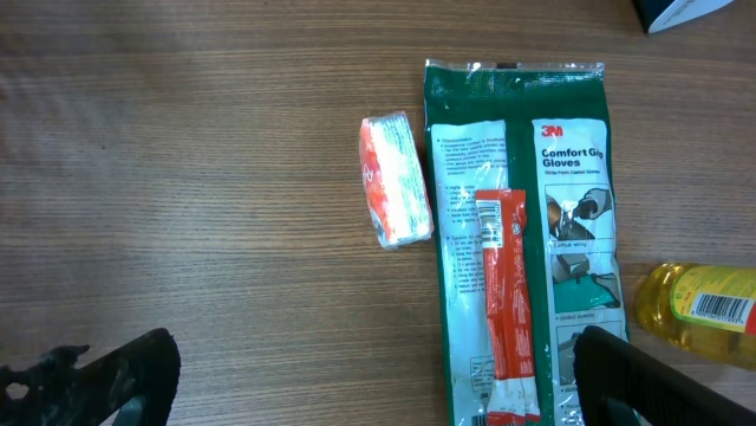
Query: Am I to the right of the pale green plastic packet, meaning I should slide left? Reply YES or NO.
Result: NO.
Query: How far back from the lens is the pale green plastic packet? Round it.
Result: I'd say 26 centimetres.
